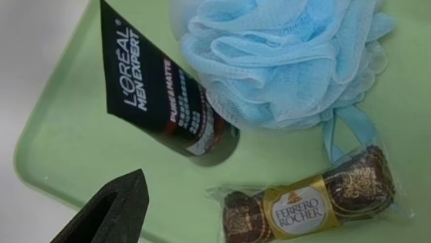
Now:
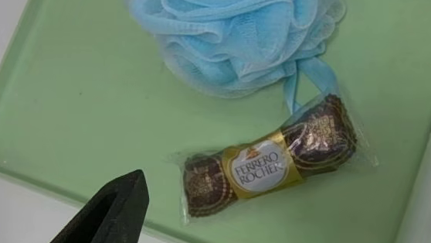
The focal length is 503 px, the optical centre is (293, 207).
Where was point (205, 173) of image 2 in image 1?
[245, 213]
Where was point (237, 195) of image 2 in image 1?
[275, 235]
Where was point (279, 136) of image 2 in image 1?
[320, 182]
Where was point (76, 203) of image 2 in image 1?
hidden
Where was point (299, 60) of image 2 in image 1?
[336, 108]
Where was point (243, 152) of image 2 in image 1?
[285, 196]
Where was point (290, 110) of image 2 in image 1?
[328, 155]
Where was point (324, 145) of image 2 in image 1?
[363, 195]
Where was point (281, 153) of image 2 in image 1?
[321, 200]
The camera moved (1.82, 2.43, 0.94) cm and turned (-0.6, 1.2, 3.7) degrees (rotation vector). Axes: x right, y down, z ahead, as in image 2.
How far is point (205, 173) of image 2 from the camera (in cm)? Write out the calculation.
Match in image 1: (245, 213)
Lens distortion: small
With the camera's turn undone = (245, 213) rotated by (0.6, -1.2, -3.7) degrees = (235, 211)
Shift in y = 211 - 173 = 38 px
Pixels from centre = 211 - 207 = 4 px
Depth = (focal length × move down - pixels from centre × move ahead) / shift = (503 × 2.43 - 4 × 0.94) / 38 = (1222.29 - 3.76) / 38 = 1218.53 / 38 = 32.1 cm
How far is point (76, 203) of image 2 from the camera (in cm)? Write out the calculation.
Match in image 1: hidden, so can't triangulate
Depth by eye ≈ 38.9 cm
